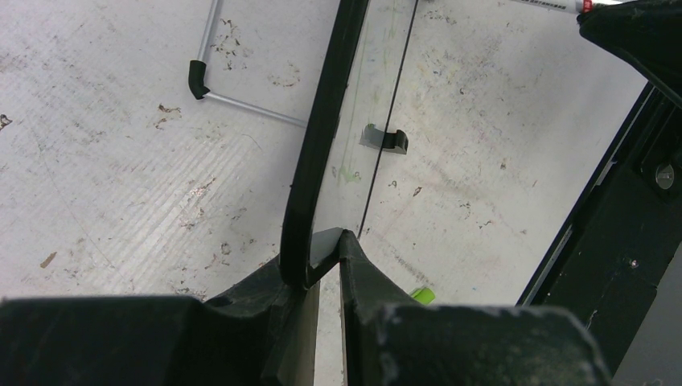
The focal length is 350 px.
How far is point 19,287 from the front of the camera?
0.224m

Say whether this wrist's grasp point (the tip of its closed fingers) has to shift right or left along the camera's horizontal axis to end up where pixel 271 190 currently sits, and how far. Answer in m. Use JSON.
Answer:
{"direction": "left", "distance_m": 0.047}

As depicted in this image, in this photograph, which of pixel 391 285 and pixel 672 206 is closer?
pixel 391 285

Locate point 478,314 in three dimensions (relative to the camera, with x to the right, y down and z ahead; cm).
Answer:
(1.3, 1.1, 3.3)

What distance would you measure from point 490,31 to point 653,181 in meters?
0.258

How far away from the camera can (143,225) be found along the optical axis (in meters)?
0.244

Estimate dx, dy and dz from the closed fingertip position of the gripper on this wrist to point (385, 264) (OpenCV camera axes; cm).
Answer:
(4.5, 4.0, 15.0)

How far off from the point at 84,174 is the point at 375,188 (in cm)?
21.3

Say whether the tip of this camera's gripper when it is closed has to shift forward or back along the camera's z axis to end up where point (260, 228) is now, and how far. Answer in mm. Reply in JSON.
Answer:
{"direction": "forward", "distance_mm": 118}

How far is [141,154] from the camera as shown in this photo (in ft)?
0.796

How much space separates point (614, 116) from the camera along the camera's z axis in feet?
1.230

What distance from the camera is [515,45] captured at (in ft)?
1.098

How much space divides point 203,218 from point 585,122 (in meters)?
0.388

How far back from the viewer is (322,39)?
278 millimetres

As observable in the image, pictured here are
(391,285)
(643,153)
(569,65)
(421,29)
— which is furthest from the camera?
(643,153)

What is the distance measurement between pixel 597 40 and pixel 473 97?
0.176 m

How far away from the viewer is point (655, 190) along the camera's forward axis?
38.9cm

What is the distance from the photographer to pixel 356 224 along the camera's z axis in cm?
28.9

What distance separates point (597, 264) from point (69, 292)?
18.92 inches

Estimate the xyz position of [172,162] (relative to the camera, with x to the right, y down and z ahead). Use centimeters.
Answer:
(-11.9, -2.5, 24.8)

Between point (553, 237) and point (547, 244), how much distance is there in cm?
1.0

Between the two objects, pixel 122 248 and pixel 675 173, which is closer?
pixel 122 248

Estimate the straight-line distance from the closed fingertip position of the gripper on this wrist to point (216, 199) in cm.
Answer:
13.9

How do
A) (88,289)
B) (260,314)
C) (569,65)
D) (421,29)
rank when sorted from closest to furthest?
(260,314) < (88,289) < (421,29) < (569,65)

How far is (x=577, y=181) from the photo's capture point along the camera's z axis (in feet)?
1.186

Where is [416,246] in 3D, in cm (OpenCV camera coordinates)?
(6.8, 4.3, 30.8)

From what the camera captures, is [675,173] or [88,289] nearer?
[88,289]
